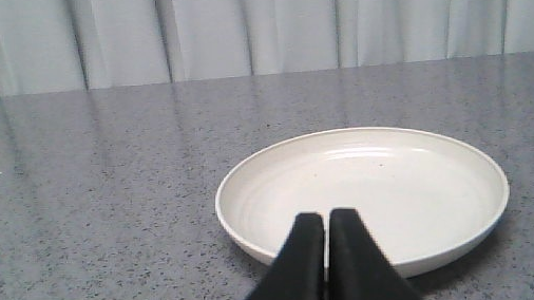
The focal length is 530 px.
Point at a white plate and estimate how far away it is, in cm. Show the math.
Pixel: (362, 193)
Edges: (219, 184), (503, 212)
Apparent size = √((503 − 219)² + (212 − 184)²) = 285 px
Real size ≈ 19.0 cm
Depth = focal length × real size / apparent size = 530 × 19.0 / 285 = 35.3 cm
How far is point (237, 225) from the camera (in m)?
0.341
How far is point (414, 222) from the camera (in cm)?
35.0
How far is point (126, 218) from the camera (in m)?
0.402
